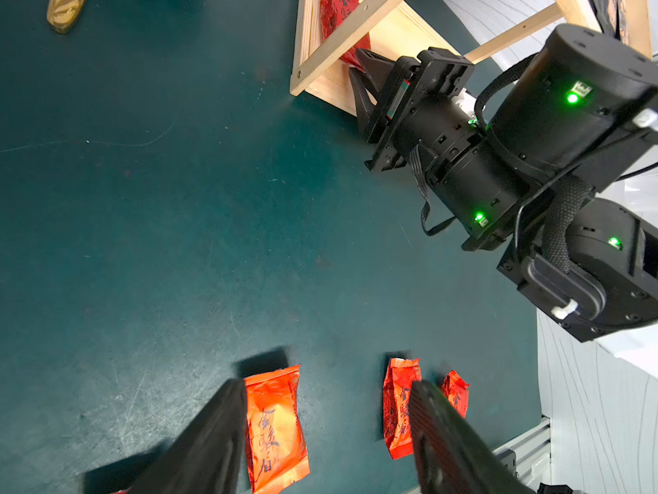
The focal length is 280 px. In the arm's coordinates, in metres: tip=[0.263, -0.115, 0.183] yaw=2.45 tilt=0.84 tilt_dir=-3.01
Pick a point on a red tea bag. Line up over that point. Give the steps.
Red tea bag: pixel (276, 448)
Where the gripper would land: (202, 321)
Error right in the picture: about 0.059 m
Error up in the picture: about -0.103 m
Picture right, in the arm's axes = (cos(yaw), sin(yaw)) = (cos(2.45), sin(2.45)) = (-0.770, 0.638)
Picture up, in the arm's axes = (-sin(yaw), cos(yaw)) = (-0.638, -0.770)
Move = error right * picture right + error up * picture up = 0.059 * (-0.770, 0.638) + (-0.103) * (-0.638, -0.770) = (0.020, 0.117) m
Target = tip + move = (0.263, -0.115) + (0.020, 0.117) = (0.283, 0.002) m
Length of the move = sqrt(0.020^2 + 0.117^2) = 0.119 m
Lined up to begin with (within 0.02 m)? 0.119 >= 0.02, so no
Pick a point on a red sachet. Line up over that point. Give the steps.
Red sachet: pixel (402, 374)
Where the gripper would land: (202, 321)
Error right in the picture: about 0.232 m
Error up in the picture: about -0.081 m
Picture right, in the arm's axes = (cos(yaw), sin(yaw)) = (cos(2.45), sin(2.45)) = (-0.770, 0.638)
Picture up, in the arm's axes = (-sin(yaw), cos(yaw)) = (-0.638, -0.770)
Move = error right * picture right + error up * picture up = 0.232 * (-0.770, 0.638) + (-0.081) * (-0.638, -0.770) = (-0.127, 0.210) m
Target = tip + move = (0.263, -0.115) + (-0.127, 0.210) = (0.136, 0.095) m
Length of the move = sqrt((-0.127)^2 + 0.210^2) = 0.245 m
Lined up to begin with (within 0.02 m)? 0.245 >= 0.02, so no
